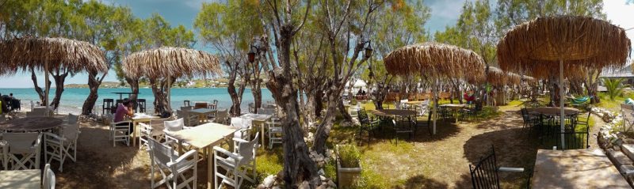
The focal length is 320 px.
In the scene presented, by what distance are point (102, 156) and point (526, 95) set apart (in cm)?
3262

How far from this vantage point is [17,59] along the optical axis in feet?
24.4

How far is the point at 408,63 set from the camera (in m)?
8.90

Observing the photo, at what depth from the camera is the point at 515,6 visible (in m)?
12.9

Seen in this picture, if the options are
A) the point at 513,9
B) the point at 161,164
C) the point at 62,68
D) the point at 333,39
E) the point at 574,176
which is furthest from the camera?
the point at 513,9

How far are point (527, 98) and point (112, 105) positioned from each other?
27690 millimetres

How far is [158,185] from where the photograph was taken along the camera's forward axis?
5289mm

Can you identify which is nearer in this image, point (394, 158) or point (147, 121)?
point (394, 158)

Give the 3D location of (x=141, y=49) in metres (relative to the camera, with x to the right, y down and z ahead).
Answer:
(-9.22, -2.37, 16.62)

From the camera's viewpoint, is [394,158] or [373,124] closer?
[394,158]

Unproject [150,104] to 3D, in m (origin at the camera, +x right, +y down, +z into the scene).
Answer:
(-24.61, 1.53, 46.91)

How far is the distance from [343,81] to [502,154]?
3894mm

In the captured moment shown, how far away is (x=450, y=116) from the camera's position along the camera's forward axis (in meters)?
12.0

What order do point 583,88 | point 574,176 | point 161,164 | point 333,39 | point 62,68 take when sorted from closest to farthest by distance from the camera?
point 574,176 < point 161,164 < point 333,39 < point 62,68 < point 583,88

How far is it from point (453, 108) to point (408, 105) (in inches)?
167

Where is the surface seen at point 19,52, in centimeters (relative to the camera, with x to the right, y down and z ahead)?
(-668, -94, 711)

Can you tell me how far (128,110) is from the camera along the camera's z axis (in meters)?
8.80

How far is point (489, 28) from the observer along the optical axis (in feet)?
47.2

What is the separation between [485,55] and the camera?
48.0 feet

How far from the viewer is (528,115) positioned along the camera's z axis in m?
8.59

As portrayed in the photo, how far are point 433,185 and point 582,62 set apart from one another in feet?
18.0

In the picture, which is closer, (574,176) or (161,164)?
(574,176)

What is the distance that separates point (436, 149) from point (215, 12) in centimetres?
1129
